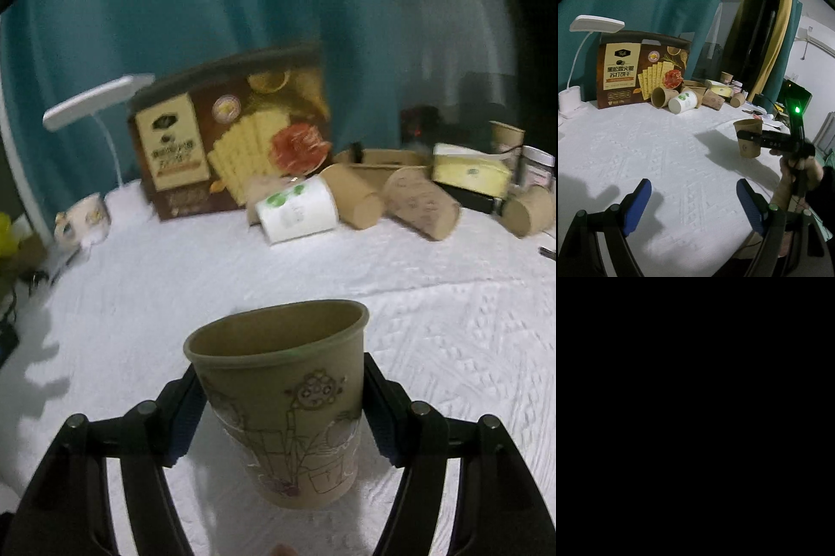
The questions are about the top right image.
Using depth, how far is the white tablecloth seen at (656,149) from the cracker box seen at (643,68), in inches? 11.2 in
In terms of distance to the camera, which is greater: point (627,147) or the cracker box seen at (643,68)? the cracker box seen at (643,68)
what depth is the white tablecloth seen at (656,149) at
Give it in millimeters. 271 mm
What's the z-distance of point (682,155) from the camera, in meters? 0.280 m
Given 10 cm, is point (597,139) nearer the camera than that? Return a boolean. false
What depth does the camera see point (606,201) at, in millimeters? 146 mm
